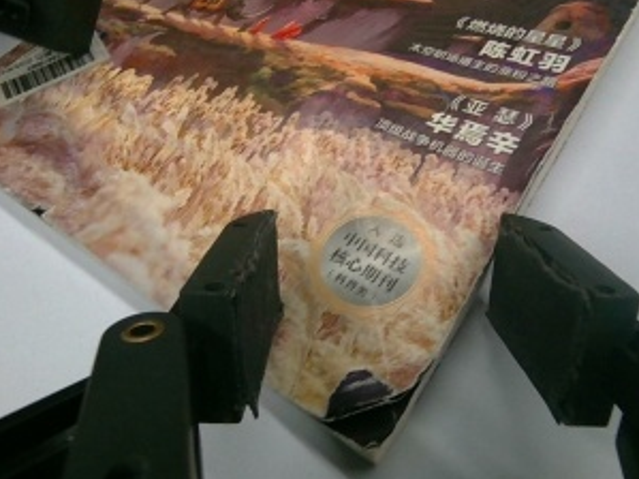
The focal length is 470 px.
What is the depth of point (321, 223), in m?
0.102
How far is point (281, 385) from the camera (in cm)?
10.0
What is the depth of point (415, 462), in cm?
9.6
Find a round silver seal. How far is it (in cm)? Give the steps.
Position in the image: (372, 253)
Edges: (321, 260), (422, 260)
Apparent size = 422 - 321 = 101 px
True size: about 2.1 cm
Depth = focal length * true size / apparent size = 470 * 2.1 / 101 = 9.8 cm
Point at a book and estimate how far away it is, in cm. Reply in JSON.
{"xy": [360, 103], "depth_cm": 12.6}
